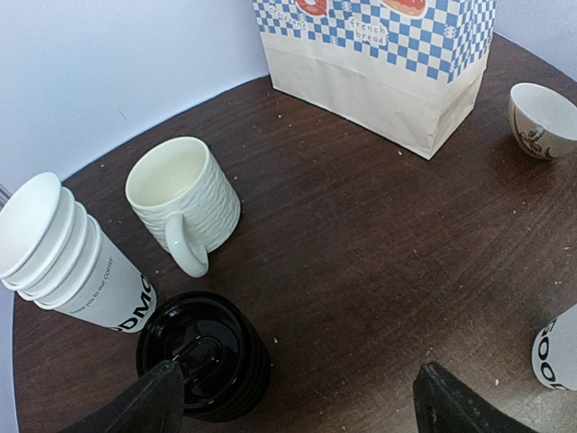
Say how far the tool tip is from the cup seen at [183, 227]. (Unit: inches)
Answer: I'd put it at 7.4 in.
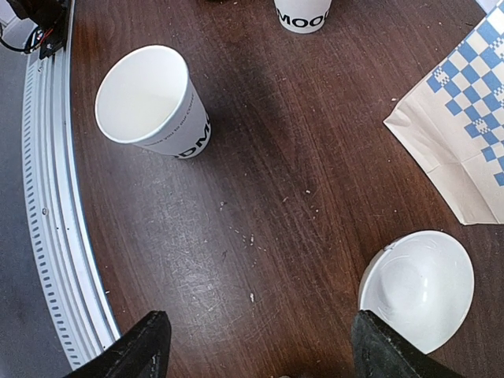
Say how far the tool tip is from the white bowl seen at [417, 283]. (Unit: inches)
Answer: I'd put it at 8.7 in.
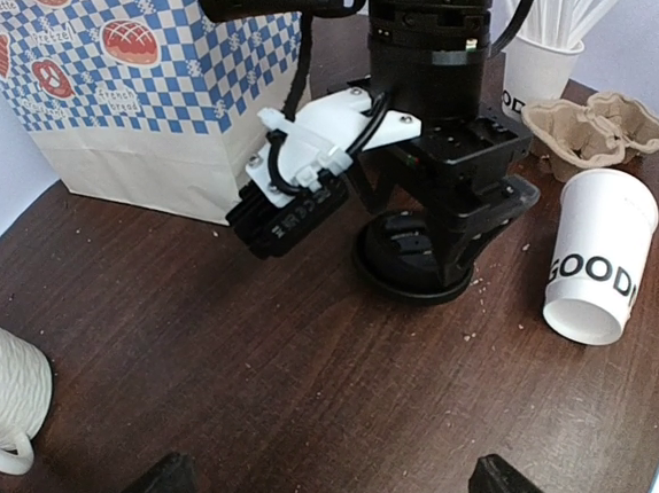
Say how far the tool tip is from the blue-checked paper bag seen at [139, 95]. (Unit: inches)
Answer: I'd put it at 10.9 in.
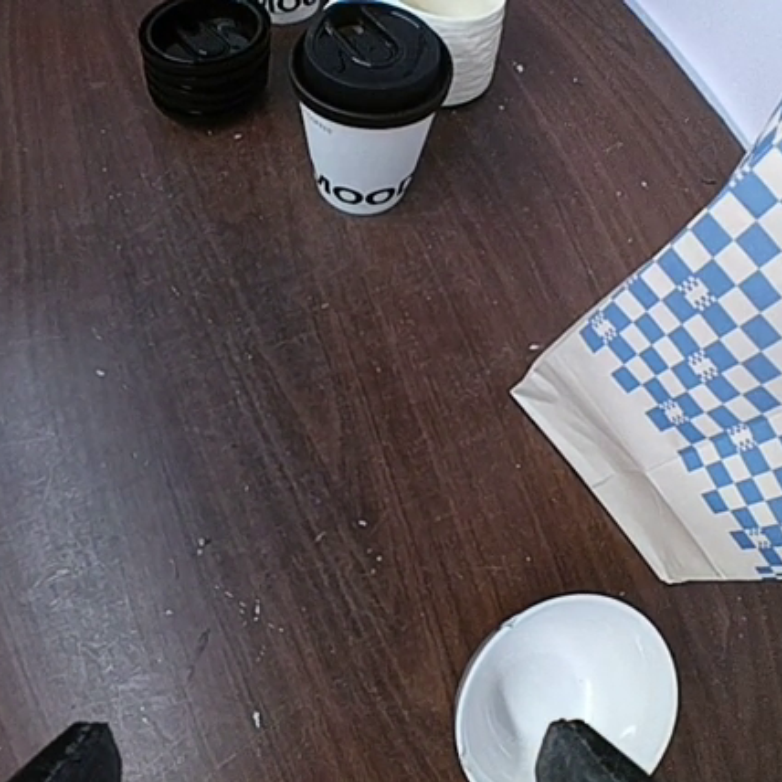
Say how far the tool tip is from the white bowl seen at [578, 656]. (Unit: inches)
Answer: I'd put it at 10.2 in.
